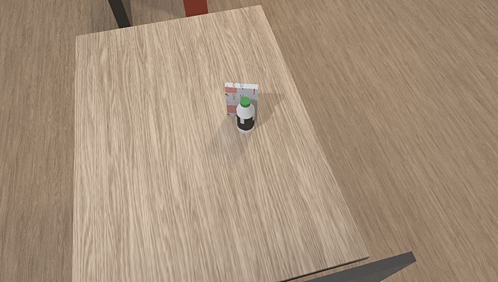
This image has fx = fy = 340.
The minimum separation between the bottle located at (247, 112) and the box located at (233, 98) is 0.2 in.
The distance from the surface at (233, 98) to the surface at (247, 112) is 2.8 in.
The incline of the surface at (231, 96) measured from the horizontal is 90 degrees.
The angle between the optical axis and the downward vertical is 32 degrees.
